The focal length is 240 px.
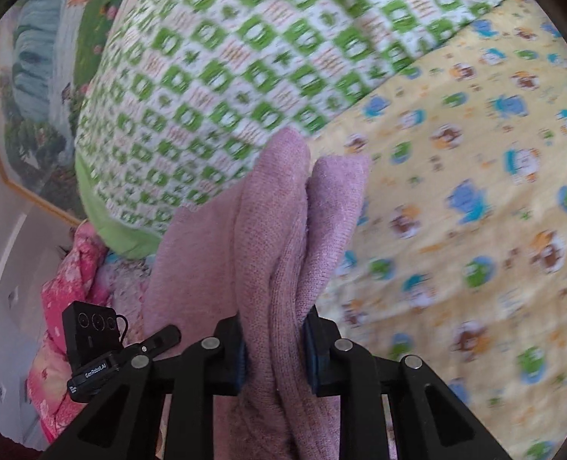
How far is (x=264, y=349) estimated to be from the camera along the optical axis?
8.0 centimetres

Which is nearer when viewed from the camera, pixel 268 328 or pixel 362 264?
pixel 268 328

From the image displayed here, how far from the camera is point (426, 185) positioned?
0.584ft

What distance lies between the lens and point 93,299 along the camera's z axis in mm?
616

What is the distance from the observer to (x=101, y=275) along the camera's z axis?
2.134 ft

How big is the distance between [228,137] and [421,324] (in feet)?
1.150

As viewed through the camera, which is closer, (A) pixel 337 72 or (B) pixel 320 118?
(A) pixel 337 72

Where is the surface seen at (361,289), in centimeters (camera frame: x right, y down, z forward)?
(7.7, 5.8, 21.8)

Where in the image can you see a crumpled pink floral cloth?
(68,285)

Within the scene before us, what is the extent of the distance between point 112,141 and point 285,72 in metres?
0.344

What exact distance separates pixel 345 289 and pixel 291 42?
0.980 ft

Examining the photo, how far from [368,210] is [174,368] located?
0.216 metres

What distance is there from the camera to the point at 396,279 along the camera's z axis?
0.618ft

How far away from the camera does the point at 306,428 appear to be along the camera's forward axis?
0.073 meters

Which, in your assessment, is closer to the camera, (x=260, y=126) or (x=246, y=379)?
(x=246, y=379)

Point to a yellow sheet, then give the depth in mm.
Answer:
(468, 217), 142 mm

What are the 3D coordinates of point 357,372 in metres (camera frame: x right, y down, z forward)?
(0.024, 0.044, 0.061)

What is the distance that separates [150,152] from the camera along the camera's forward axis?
362 mm

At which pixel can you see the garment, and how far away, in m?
(277, 255), 0.088 m

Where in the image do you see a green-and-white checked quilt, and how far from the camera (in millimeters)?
(209, 83), 268 millimeters

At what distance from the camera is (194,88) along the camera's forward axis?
0.890 ft
